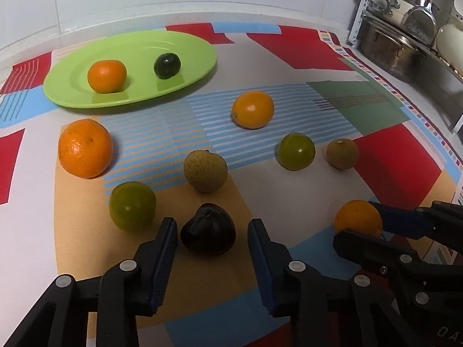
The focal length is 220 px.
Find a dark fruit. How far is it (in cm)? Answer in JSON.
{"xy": [209, 233], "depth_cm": 10.6}
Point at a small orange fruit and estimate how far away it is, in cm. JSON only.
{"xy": [86, 146], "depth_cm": 12.4}
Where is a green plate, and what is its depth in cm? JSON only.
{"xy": [66, 85], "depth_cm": 20.1}
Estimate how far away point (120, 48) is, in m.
0.28
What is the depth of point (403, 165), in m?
0.18
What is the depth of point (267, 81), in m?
0.25
